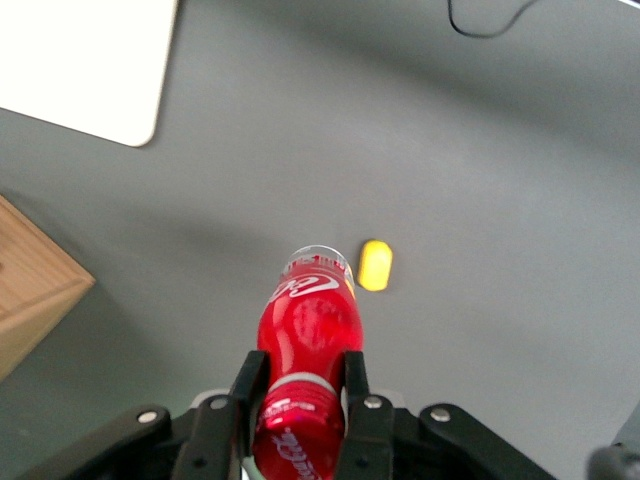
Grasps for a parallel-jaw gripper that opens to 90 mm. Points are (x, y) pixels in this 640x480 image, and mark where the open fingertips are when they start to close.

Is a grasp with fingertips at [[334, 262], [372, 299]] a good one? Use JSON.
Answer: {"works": false, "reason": "slips"}

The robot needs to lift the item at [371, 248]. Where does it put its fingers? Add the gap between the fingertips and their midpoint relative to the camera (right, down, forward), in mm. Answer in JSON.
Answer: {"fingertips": [[353, 260], [393, 268]], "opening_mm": 65, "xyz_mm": [79, 38, 618]}

